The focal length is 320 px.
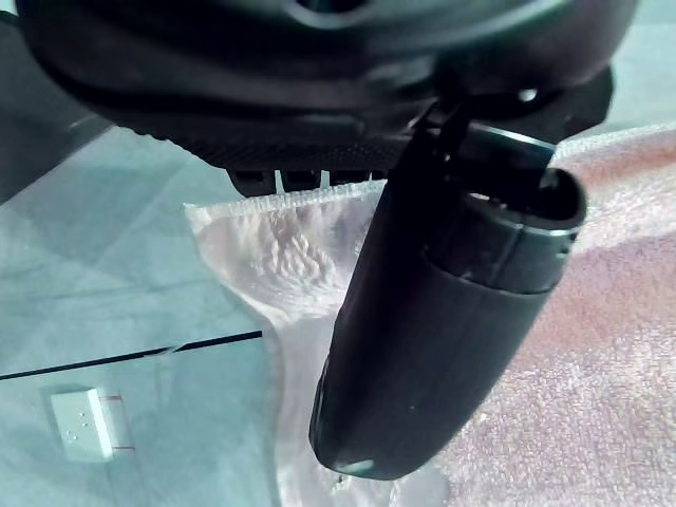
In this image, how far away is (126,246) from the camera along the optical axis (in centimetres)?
36.3

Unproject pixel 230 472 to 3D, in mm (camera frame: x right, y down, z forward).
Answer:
(-127, 209, 326)

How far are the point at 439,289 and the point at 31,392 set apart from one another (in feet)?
2.293

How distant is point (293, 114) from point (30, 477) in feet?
2.599

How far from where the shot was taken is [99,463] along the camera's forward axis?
423mm

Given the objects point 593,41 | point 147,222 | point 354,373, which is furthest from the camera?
point 147,222

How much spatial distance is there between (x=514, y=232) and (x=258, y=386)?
0.307 meters

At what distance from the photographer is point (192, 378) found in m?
0.341

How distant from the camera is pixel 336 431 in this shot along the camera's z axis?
0.248 feet

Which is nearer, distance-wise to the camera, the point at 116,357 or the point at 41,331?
the point at 116,357

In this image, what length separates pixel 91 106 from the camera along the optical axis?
5.3 centimetres

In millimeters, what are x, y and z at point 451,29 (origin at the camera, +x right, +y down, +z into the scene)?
(12, -31, 42)

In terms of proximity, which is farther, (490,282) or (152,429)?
(152,429)

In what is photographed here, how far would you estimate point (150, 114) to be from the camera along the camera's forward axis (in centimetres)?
5.4

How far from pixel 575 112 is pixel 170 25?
0.119 metres

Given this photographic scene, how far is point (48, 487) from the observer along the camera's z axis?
0.486 metres

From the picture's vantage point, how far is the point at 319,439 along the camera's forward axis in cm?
8.2

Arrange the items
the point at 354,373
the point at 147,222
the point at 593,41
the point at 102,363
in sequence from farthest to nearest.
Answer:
the point at 102,363
the point at 147,222
the point at 354,373
the point at 593,41

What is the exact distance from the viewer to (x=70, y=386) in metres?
0.437

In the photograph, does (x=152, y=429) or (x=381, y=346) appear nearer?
(x=381, y=346)

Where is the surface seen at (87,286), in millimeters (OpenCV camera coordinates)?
(-338, 25, 402)

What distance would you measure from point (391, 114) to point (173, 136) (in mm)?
42

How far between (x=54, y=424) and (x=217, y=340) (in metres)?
0.368
